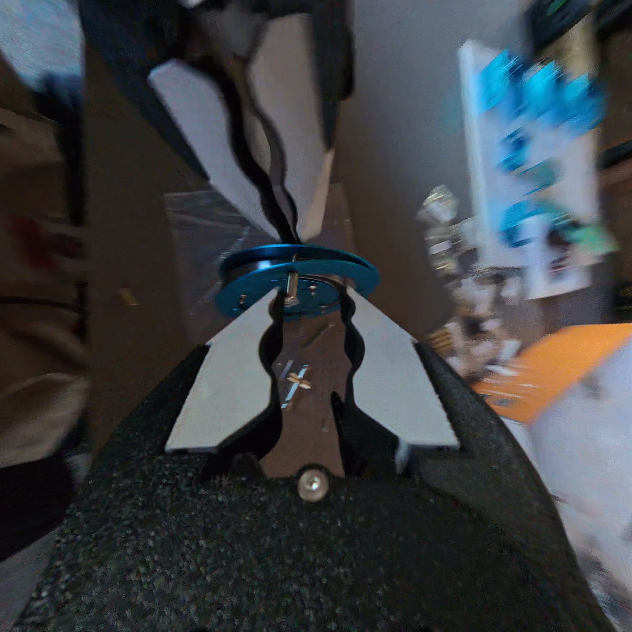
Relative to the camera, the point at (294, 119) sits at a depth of 0.104 m.
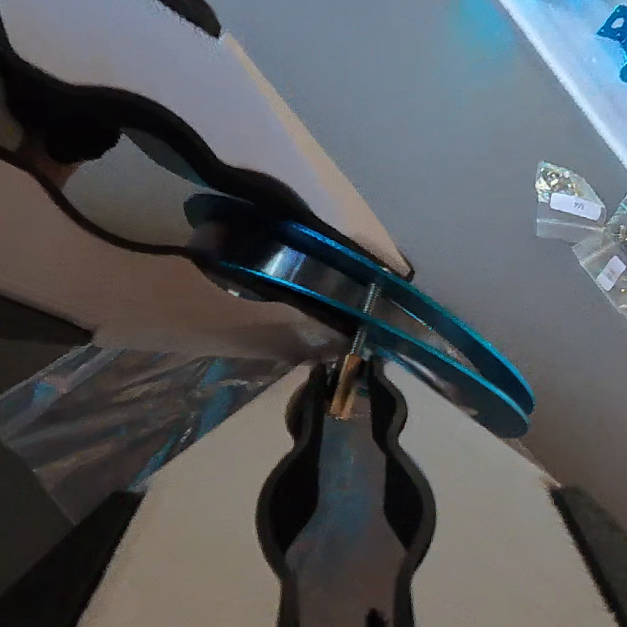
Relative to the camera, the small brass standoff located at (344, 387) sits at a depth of 0.147 m.
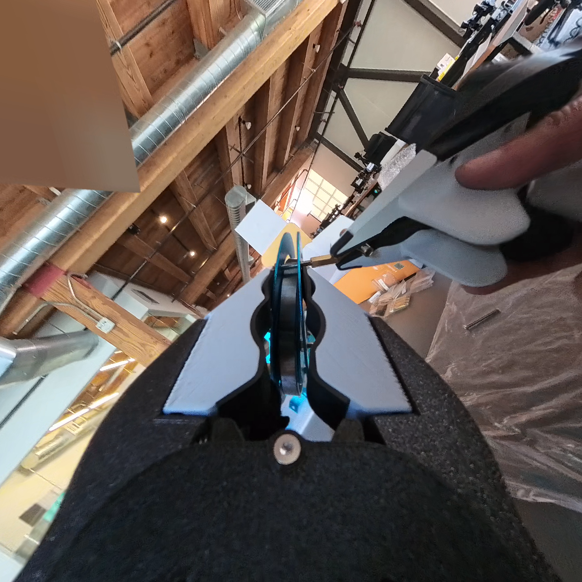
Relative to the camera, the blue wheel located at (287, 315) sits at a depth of 0.125 m.
